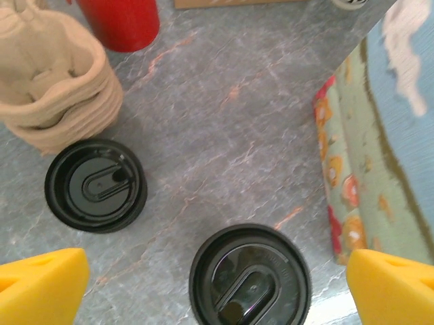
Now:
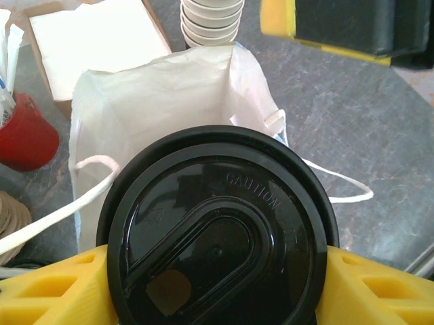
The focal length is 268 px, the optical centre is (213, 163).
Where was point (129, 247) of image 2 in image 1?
moved
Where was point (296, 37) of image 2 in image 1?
moved
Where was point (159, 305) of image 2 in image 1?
moved
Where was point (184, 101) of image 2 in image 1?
out of view
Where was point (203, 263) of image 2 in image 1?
moved
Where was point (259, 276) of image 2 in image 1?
moved
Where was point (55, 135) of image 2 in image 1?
[159, 18]
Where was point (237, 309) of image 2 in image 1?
moved
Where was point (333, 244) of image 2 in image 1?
on the gripper
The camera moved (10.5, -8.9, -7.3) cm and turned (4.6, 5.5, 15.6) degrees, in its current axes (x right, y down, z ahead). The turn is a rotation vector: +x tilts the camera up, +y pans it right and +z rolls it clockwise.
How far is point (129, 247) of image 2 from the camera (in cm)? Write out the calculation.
In image 1: it moved, so can't triangulate
Depth by eye: about 8.3 cm
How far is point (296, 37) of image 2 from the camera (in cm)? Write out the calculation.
In image 1: it moved, so can't triangulate
Depth by eye: about 11.4 cm
